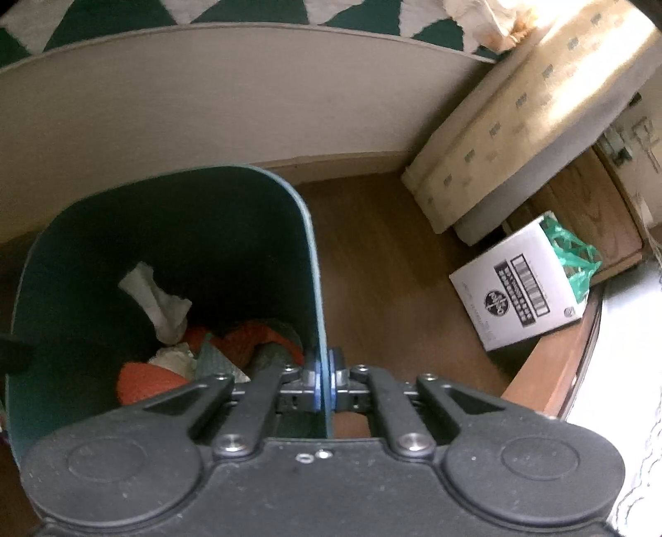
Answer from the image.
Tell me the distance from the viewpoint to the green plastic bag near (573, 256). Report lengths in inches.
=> 17.1
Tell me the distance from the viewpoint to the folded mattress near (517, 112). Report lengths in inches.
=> 16.0
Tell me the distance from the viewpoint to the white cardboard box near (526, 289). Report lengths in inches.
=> 20.0
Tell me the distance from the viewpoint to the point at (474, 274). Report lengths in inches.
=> 23.7
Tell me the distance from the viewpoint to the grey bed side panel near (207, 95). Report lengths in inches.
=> 11.8
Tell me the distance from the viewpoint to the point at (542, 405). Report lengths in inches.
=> 12.4
